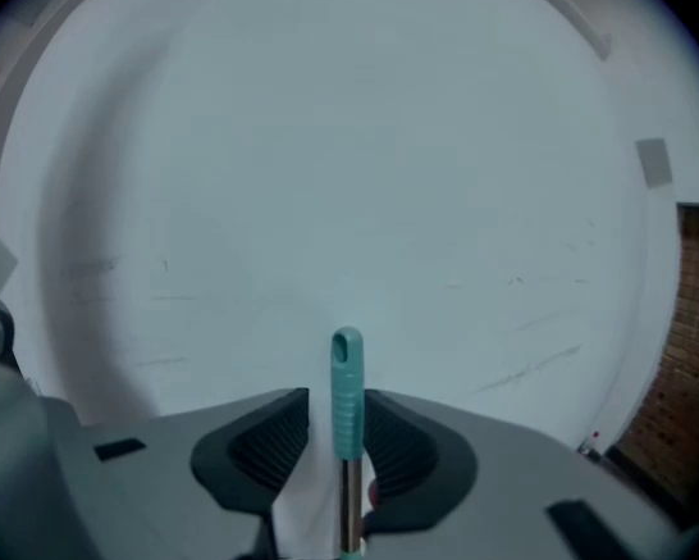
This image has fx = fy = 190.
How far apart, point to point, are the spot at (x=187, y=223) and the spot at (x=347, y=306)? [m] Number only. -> 0.144
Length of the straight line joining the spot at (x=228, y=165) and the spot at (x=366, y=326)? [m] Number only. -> 0.166
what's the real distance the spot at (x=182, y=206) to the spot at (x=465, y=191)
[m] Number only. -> 0.235
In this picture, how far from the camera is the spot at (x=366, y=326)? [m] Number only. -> 0.151
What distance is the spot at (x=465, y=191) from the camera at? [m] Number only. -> 0.148
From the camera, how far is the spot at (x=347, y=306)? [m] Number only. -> 0.147
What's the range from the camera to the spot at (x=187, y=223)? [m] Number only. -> 0.121
